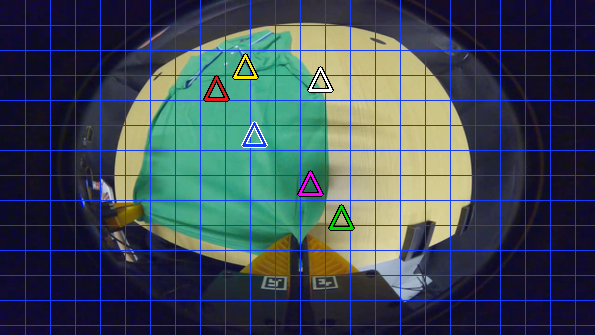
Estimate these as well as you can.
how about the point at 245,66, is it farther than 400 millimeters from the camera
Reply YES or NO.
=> NO
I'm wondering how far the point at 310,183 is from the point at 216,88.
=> Approximately 252 millimeters
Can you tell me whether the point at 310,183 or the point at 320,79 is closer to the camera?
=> The point at 310,183
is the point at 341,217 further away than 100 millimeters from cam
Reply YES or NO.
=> YES
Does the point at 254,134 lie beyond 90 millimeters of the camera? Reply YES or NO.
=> YES
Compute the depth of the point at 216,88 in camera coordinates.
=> Approximately 203 millimeters
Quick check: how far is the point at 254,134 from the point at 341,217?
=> Approximately 171 millimeters
